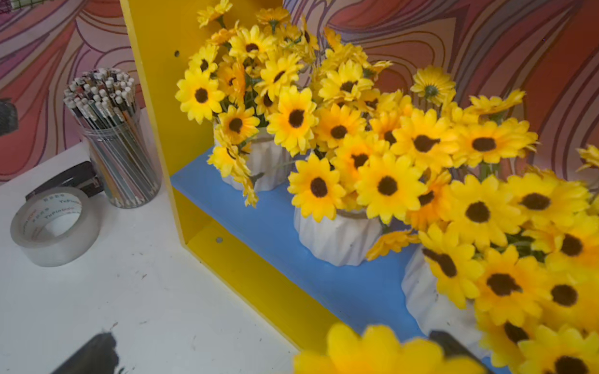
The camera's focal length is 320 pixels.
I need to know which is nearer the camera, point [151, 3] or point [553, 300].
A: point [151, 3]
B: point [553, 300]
B: point [553, 300]
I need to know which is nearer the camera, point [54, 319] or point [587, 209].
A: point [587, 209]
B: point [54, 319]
A: point [587, 209]
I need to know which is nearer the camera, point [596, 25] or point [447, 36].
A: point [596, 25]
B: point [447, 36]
A: point [596, 25]
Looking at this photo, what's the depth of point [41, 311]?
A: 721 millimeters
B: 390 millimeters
B: 390 millimeters
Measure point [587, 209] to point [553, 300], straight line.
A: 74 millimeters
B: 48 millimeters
B: 48 millimeters
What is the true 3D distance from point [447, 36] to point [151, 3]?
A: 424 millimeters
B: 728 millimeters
A: 424 millimeters
